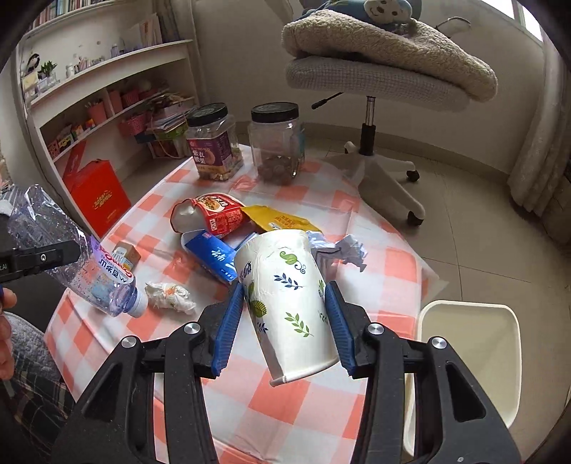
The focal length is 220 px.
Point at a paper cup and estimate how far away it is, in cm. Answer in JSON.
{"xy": [286, 303], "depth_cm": 10.1}
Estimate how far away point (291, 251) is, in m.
0.122
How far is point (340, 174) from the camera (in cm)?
49.7
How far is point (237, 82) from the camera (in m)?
1.102
